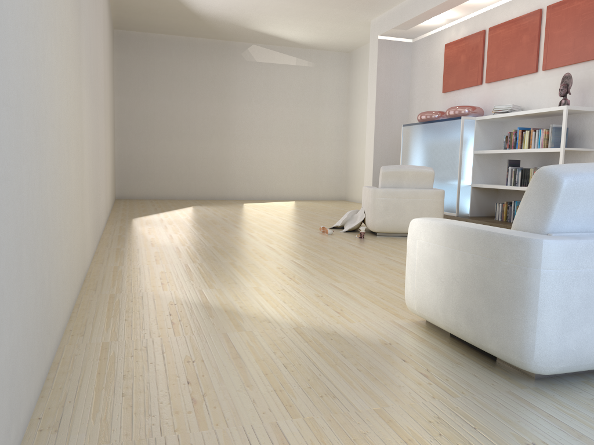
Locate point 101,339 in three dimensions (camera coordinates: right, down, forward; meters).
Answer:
(-0.89, 0.53, 2.35)

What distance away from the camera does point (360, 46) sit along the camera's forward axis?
11783mm

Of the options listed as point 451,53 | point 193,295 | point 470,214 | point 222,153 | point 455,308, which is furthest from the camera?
point 222,153

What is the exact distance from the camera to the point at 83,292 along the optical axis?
3.17 m

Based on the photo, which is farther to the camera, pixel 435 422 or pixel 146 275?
pixel 146 275

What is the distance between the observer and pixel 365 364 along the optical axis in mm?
2130

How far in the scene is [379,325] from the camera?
2654 mm

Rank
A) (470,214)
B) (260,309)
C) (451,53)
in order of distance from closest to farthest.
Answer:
(260,309), (470,214), (451,53)

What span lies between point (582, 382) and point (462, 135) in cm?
559

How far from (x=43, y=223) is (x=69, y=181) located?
34.8 inches

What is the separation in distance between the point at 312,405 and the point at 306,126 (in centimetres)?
1099

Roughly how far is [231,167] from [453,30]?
5675mm

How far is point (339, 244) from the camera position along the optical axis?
5415 mm

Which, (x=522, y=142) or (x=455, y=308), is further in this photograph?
(x=522, y=142)

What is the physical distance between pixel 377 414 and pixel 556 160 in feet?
18.9

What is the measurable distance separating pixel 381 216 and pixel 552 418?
4.44 metres

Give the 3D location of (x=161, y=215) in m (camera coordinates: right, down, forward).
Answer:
(-2.11, -0.11, 8.02)

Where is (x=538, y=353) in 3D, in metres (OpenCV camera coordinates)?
(0.89, 0.48, 1.90)

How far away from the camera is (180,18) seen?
32.5 ft

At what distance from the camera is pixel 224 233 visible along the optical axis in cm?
610

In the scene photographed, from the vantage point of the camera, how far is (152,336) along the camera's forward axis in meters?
2.40

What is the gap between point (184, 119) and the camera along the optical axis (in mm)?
11451
